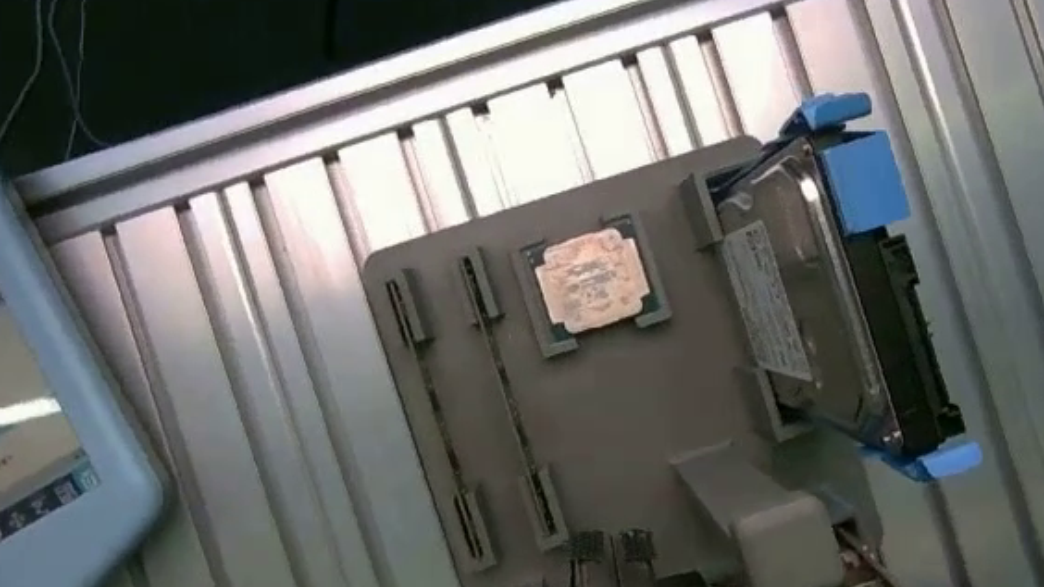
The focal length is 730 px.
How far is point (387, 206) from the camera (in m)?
0.368
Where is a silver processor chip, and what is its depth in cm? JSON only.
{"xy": [593, 282], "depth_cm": 34.6}
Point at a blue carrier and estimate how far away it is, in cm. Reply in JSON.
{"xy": [863, 171], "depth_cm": 21.0}
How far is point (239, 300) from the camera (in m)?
0.367
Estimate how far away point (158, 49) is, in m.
1.179
